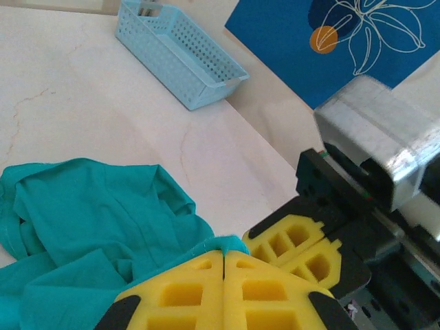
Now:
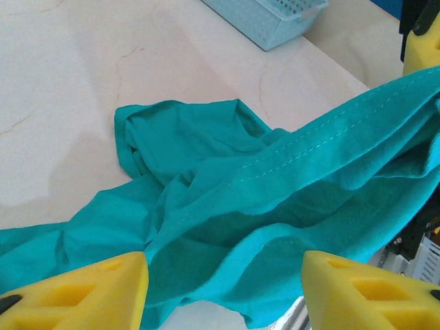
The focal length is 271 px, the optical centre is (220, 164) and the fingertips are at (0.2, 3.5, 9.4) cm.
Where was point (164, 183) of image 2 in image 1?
[60, 265]
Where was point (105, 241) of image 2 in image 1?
out of view
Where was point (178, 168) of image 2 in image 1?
[81, 244]
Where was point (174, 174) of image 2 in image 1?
[76, 253]
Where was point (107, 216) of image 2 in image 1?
out of view
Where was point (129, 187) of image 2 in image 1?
[9, 271]
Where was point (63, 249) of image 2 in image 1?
out of view
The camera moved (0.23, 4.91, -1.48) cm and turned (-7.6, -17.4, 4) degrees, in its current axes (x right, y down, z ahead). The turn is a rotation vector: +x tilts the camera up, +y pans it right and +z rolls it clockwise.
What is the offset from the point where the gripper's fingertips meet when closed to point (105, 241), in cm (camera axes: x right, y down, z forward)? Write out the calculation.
In image 1: out of view, so can't triangulate
Estimated depth ~ 28.5 cm
Right of the camera = (x - centre x) * depth / focal length = (105 - 220) * 28.5 / 271 = -12.1 cm
Down from the camera = (y - centre y) * depth / focal length = (241 - 164) * 28.5 / 271 = 8.1 cm
Offset = (right, down, depth) - fingertips = (-12.1, 8.1, 28.5) - (0.2, 3.5, 9.4) = (-12.3, 4.6, 19.1) cm
Between the fingers? no
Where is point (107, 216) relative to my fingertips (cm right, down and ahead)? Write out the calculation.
In image 1: out of view, so can't triangulate
Estimated depth ~ 28.9 cm
Right of the camera = (x - centre x) * depth / focal length = (107 - 220) * 28.9 / 271 = -12.1 cm
Down from the camera = (y - centre y) * depth / focal length = (216 - 164) * 28.9 / 271 = 5.5 cm
Offset = (right, down, depth) - fingertips = (-12.1, 5.5, 28.9) - (0.2, 3.5, 9.4) = (-12.3, 2.0, 19.5) cm
Between the fingers? no
